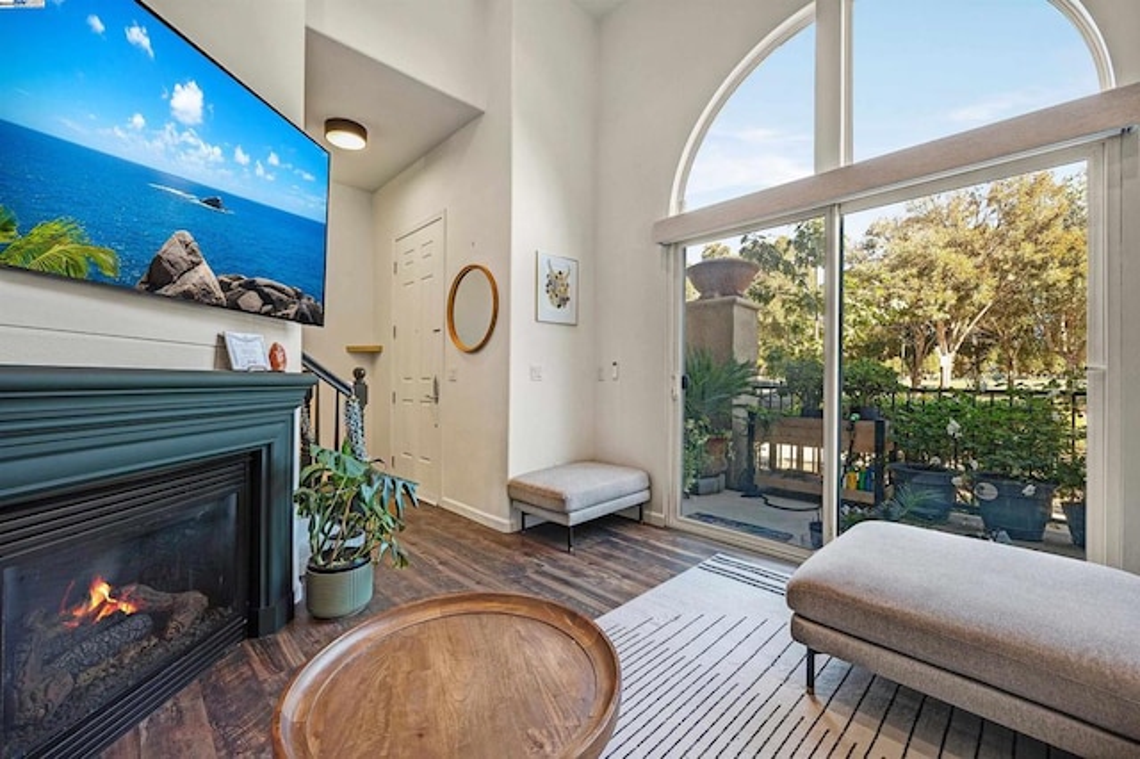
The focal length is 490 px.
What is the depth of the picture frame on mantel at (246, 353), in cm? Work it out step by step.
Endpoints: (226, 351), (267, 351)
Physical size ~ 16.9 cm
Size in the image = 267 - 226 = 41 px
Distance = focal length * physical size / size in the image = 490 * 16.9 / 41 = 202.0 cm
